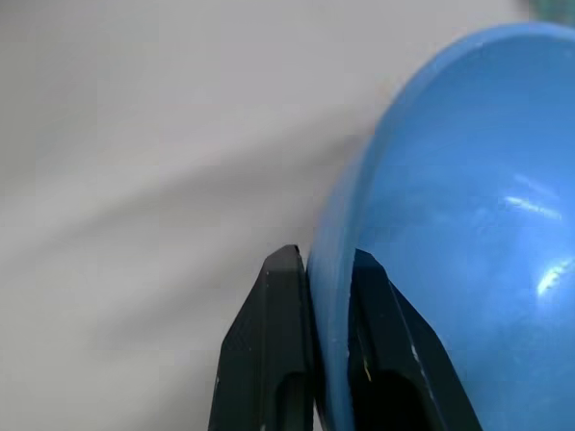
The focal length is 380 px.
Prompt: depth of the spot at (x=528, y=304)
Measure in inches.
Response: 5.4

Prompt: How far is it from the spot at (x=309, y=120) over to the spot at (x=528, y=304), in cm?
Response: 12.1

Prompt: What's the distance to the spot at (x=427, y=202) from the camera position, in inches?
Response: 5.0

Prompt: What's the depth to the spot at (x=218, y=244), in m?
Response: 0.155

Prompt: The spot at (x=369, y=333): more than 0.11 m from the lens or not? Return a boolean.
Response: False

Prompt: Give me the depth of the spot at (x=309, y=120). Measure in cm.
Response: 19.0

